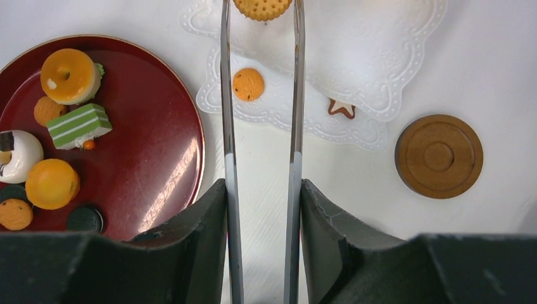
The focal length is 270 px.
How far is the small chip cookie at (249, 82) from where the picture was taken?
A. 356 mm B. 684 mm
A

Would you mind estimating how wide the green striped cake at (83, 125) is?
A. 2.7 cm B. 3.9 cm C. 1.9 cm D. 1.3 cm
B

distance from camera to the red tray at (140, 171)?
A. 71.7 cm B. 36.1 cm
B

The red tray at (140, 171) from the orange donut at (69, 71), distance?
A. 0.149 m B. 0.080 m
A

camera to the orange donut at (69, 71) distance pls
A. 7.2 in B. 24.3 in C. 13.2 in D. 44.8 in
C

